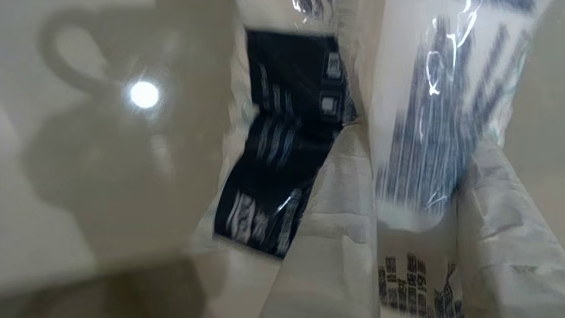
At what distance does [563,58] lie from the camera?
0.338m

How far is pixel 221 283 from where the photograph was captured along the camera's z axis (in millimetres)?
443

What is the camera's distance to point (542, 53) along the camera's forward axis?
1.114 feet

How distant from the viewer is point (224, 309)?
0.451m

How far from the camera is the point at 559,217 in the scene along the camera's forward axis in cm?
37.6

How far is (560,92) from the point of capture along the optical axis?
34.6 cm
